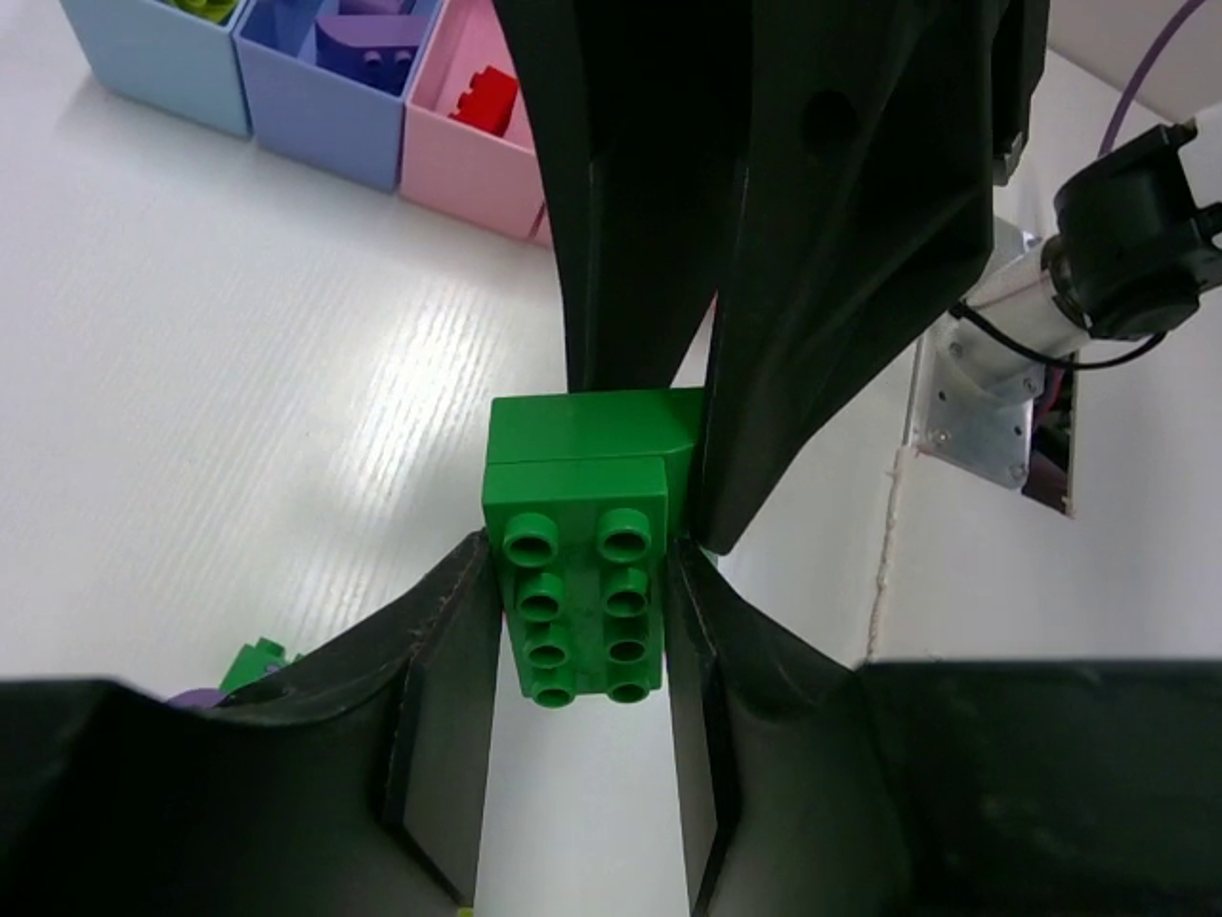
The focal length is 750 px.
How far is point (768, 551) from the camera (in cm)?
40.9
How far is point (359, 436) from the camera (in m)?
0.36
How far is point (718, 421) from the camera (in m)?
0.13
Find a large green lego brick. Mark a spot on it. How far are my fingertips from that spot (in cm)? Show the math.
Where the fingertips would meet: at (584, 552), depth ≈ 14.9 cm
Large green lego brick: at (587, 469), depth ≈ 13.0 cm
Ahead = object depth - fingertip depth = 13.0 - 14.9 = -1.9 cm
Right of the fingertips ≈ 0.1 cm
Down from the fingertips ≈ -1.7 cm
Total distance = √(ahead² + right² + down²) = √((-1.9)² + 0.1² + (-1.7)²) = 2.6 cm
